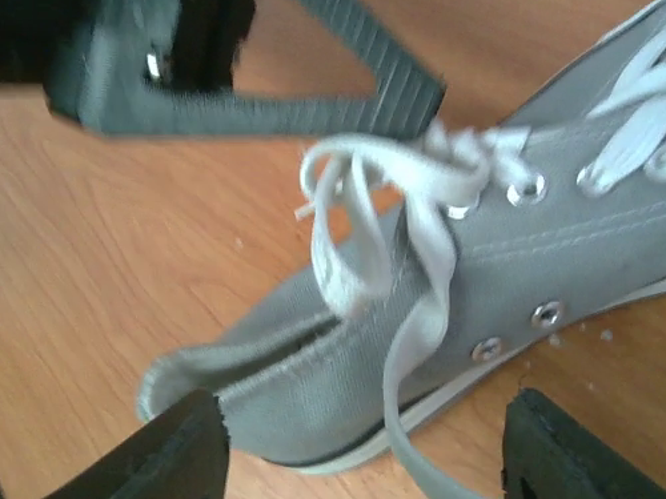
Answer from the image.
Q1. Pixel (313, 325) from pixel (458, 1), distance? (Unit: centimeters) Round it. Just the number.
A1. 17

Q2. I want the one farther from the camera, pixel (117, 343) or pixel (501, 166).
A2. pixel (117, 343)

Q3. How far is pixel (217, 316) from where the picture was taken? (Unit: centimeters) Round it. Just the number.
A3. 23

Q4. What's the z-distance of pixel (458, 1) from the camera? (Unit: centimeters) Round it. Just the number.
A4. 23

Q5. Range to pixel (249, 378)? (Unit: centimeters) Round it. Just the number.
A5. 14

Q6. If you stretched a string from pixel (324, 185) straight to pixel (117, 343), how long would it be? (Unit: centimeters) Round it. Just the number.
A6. 16

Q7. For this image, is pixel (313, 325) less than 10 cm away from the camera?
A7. No

